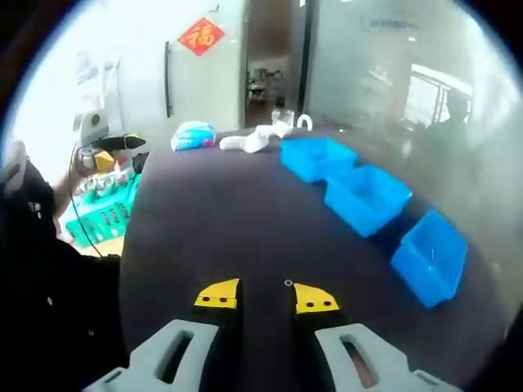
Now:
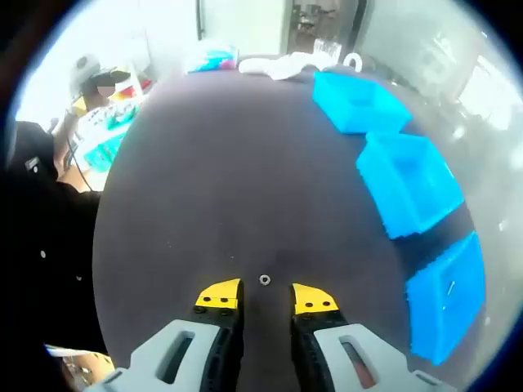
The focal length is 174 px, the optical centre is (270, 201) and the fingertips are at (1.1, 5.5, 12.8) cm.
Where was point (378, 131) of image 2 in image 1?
[336, 174]
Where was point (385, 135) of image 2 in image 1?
[340, 174]
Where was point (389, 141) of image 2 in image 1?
[344, 177]
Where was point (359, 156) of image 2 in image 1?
[325, 195]
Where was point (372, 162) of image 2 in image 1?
[336, 195]
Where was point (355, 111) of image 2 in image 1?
[316, 164]
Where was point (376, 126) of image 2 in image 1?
[333, 171]
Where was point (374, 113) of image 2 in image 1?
[330, 162]
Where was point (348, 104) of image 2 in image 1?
[309, 159]
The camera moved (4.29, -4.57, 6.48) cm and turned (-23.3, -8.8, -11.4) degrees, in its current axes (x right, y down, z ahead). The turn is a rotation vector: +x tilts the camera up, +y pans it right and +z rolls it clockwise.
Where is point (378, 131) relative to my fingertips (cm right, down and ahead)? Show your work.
In image 1: (336, 174)
Lens distortion: too large to triangulate
Depth ≈ 23.6 cm
Right of the camera ≈ 18.4 cm
Down from the camera ≈ -12.0 cm
From the fingertips = (right, down, depth) - fingertips = (18.4, -12.0, 23.6) - (1.1, 5.5, 12.8) = (17.3, -17.5, 10.8) cm
Between the fingers? no
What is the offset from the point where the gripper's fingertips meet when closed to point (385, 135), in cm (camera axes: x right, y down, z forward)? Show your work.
In image 1: (340, 174)
Lens distortion: too large to triangulate
Depth ≈ 16.6 cm
Right of the camera ≈ 13.9 cm
Down from the camera ≈ -8.1 cm
From the fingertips = (right, down, depth) - fingertips = (13.9, -8.1, 16.6) - (1.1, 5.5, 12.8) = (12.8, -13.6, 3.8) cm
Between the fingers? no
